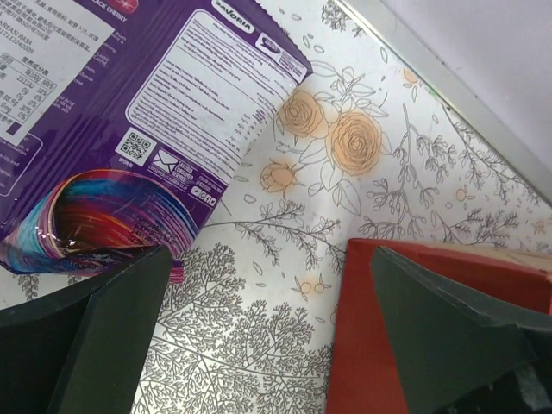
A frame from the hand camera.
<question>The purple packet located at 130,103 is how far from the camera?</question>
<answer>approximately 134 mm</answer>
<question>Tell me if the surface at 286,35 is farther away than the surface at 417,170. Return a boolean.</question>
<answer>false</answer>
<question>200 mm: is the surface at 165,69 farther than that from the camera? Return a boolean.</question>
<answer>false</answer>
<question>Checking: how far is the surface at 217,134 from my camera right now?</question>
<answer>approximately 147 mm</answer>
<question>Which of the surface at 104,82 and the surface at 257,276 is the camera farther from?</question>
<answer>the surface at 257,276</answer>
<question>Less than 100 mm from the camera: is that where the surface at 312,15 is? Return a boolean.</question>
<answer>false</answer>
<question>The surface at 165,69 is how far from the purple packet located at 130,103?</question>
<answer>approximately 21 mm</answer>
